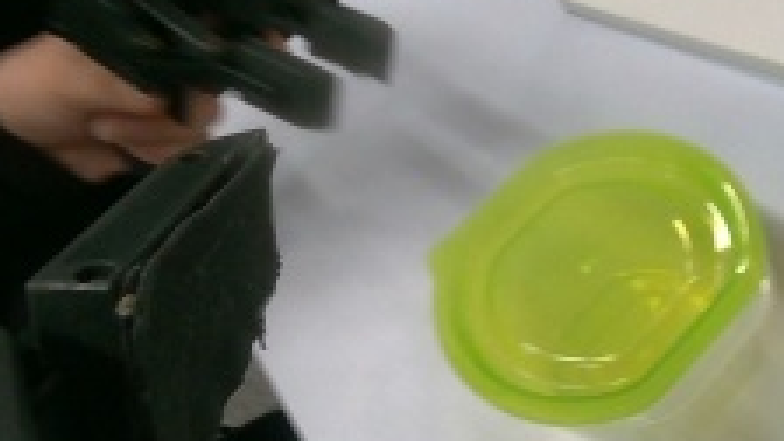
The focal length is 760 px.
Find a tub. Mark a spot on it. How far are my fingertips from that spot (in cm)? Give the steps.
Where the fingertips would meet: at (541, 187), depth: about 11.2 cm
Tub: at (596, 278), depth: about 23.2 cm
Forward = object depth - fingertip depth = 23.2 - 11.2 = 12.0 cm
Right of the fingertips: about 2.6 cm
Down from the fingertips: about 3.5 cm
Total distance = sqrt(forward^2 + right^2 + down^2) = sqrt(12.0^2 + 2.6^2 + 3.5^2) = 12.8 cm
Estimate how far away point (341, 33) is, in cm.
31.6
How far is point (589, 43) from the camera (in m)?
0.417
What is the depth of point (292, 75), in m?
0.273
